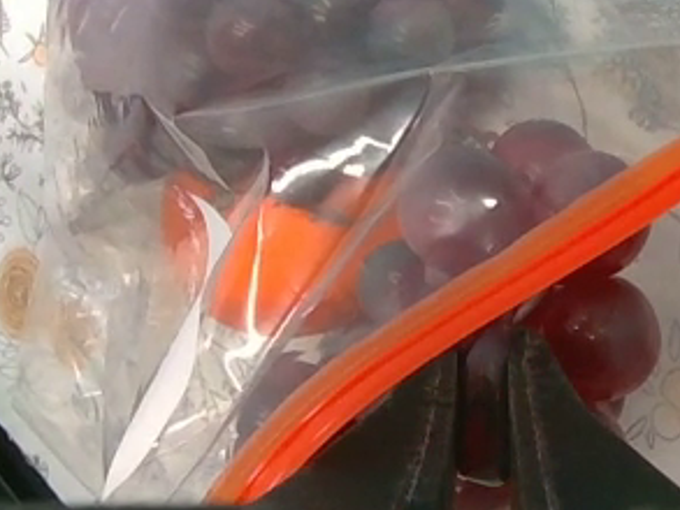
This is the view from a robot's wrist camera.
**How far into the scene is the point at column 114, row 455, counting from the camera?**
370 mm

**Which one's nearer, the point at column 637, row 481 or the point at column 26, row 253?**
the point at column 637, row 481

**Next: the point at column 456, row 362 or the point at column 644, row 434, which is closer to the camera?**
the point at column 456, row 362

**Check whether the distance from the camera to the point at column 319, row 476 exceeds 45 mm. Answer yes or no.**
yes

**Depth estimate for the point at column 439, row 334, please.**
111 mm

